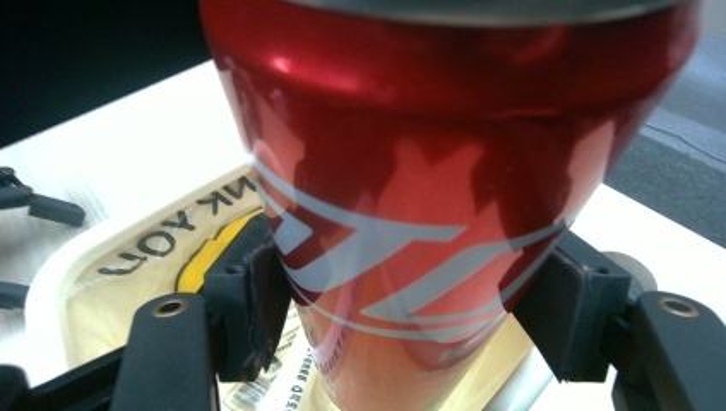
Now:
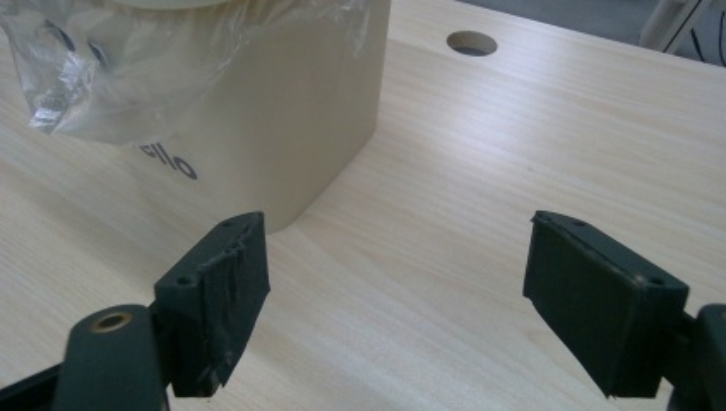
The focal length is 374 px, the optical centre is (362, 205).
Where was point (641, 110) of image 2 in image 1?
out of view
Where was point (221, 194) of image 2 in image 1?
out of view
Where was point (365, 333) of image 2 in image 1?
out of view
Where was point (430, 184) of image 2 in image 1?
out of view
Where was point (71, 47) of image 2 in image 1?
out of view
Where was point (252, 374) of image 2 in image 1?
out of view
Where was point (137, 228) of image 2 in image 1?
out of view
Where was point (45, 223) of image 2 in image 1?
out of view
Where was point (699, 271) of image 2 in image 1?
out of view
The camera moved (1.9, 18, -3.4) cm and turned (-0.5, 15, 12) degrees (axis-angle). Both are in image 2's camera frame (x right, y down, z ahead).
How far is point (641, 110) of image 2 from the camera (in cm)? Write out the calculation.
Same point in image 1: out of view, so can't triangulate
Depth by eye ≈ 30.4 cm
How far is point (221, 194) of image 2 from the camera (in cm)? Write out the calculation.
Same point in image 1: out of view, so can't triangulate
Depth by eye ≈ 19.4 cm
